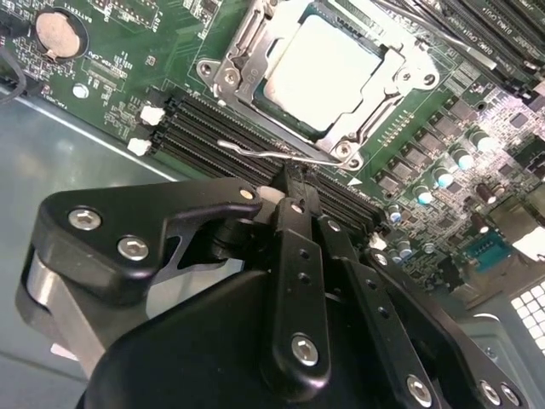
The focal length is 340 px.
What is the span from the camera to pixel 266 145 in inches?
7.36

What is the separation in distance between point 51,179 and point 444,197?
0.233m

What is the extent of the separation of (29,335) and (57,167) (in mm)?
154

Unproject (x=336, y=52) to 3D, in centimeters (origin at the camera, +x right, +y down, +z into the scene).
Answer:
(3.0, -6.7, 15.1)

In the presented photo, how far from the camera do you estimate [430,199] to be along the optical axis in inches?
7.55

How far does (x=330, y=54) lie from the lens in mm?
151

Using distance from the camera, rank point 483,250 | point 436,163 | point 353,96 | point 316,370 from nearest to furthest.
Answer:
point 316,370 → point 353,96 → point 436,163 → point 483,250

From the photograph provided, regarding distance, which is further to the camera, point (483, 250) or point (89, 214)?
point (483, 250)

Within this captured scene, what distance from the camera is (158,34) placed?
159 millimetres

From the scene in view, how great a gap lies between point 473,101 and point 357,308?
0.454 ft

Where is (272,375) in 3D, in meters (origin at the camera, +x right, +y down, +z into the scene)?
(0.000, 0.030, 0.059)

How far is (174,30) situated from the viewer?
6.20 inches

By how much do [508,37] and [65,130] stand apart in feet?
0.723

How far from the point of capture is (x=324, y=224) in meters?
0.124

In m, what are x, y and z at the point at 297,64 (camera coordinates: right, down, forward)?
(0.012, -0.064, 0.155)

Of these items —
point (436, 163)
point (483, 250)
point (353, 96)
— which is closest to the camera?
point (353, 96)

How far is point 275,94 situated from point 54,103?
12.1 cm

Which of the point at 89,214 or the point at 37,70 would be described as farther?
the point at 37,70

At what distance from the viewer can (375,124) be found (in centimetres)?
17.3

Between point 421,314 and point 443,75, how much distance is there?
119 mm

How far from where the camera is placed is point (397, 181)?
191 mm

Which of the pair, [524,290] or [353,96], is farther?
[524,290]

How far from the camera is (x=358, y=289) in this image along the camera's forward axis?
0.088 meters
